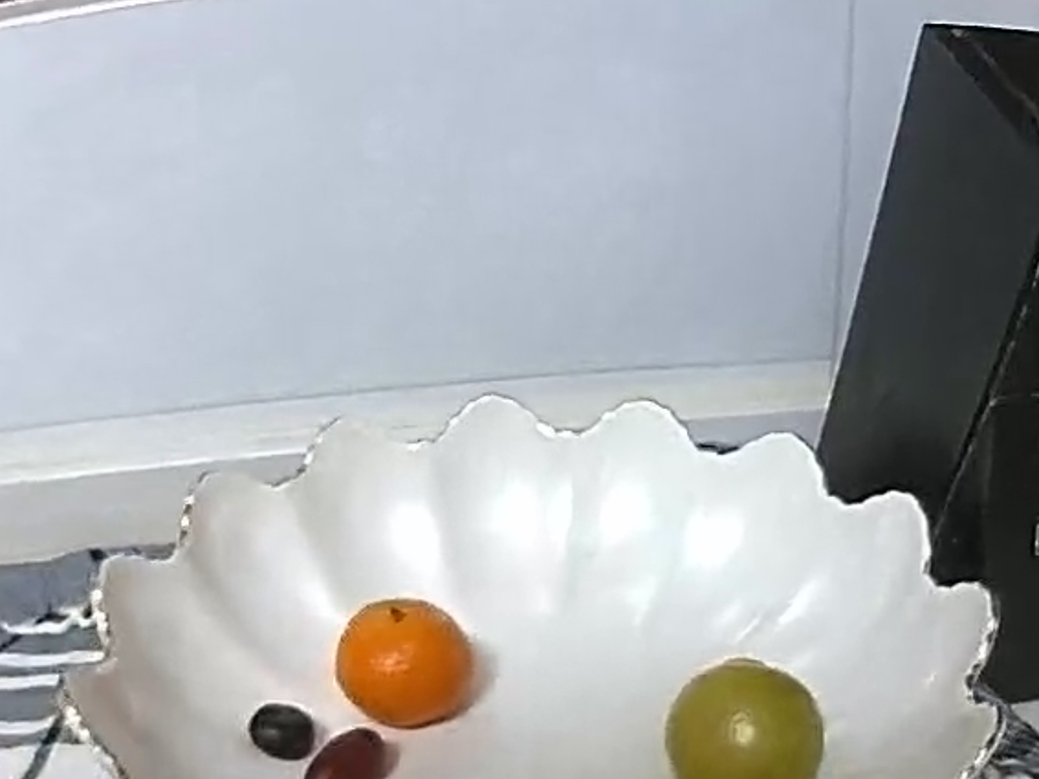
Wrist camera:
If the picture were flipped upside down, would the knife block at (959, 371) be below the large orange at (398, 660)?
yes
Is it wrong to say that the knife block at (959, 371) sits left of the large orange at (398, 660) from the camera's point of view?
yes
If the robot clears objects from left to right in the image, which does it pick first, the knife block at (959, 371) or the large orange at (398, 660)?
the large orange
